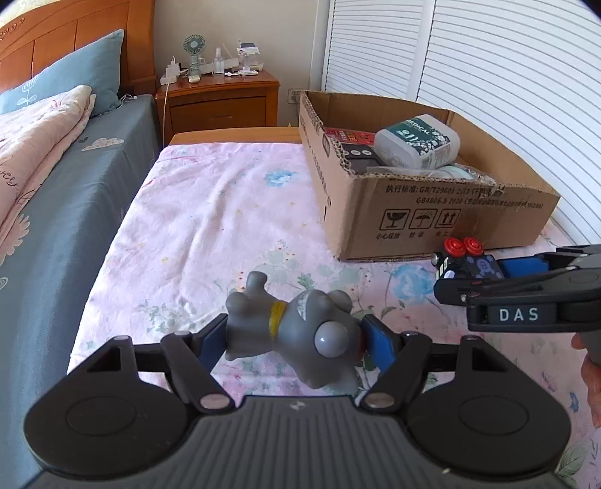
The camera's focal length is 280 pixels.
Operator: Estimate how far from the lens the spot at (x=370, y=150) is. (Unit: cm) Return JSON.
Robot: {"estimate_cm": 29.4}
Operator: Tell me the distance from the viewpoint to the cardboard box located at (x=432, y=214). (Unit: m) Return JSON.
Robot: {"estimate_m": 0.186}
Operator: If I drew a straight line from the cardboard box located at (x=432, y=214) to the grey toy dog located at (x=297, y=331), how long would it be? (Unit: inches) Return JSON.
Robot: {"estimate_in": 5.3}
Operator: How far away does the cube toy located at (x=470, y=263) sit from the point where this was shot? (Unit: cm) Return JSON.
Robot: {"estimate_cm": 18.3}
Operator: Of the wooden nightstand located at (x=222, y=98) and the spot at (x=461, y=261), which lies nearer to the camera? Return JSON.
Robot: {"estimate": "spot at (x=461, y=261)"}
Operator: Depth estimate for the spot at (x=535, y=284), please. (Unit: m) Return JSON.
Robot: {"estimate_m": 0.103}
